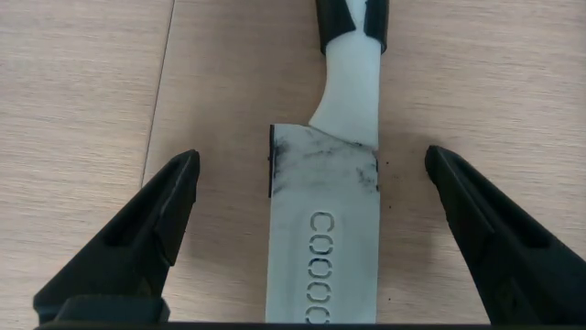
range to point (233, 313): 14.0 centimetres
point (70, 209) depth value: 14.5 centimetres
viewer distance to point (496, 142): 13.7 centimetres
